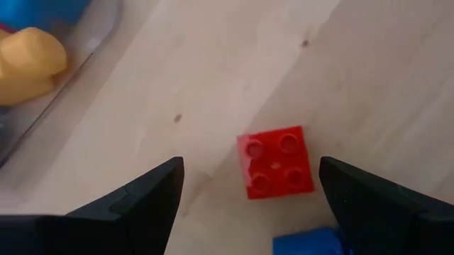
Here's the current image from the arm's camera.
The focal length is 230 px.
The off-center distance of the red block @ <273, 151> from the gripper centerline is 0.4 in right.
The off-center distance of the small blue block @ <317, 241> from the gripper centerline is 1.3 in right.
